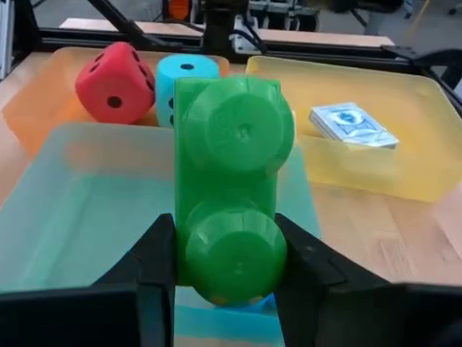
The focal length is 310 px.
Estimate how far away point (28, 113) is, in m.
0.377
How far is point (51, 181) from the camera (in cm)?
31.5
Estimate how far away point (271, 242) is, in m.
0.077
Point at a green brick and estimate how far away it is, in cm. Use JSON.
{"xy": [232, 173], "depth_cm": 7.8}
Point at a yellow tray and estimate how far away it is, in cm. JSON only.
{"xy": [381, 165], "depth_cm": 33.0}
